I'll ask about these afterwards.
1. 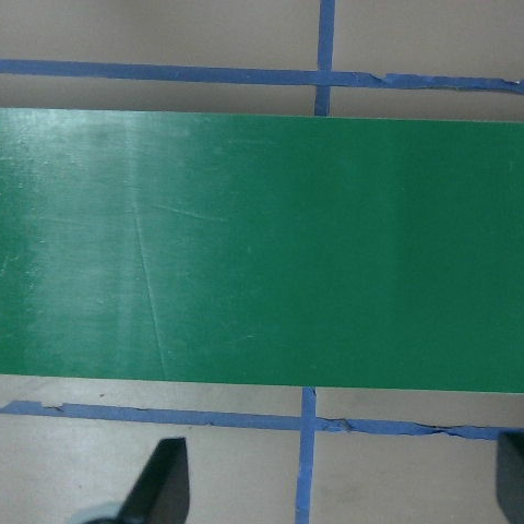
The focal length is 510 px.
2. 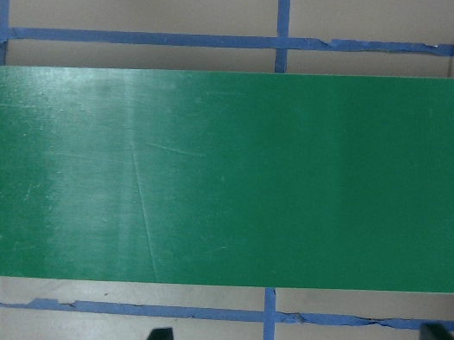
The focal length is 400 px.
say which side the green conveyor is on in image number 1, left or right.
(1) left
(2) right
(1) left

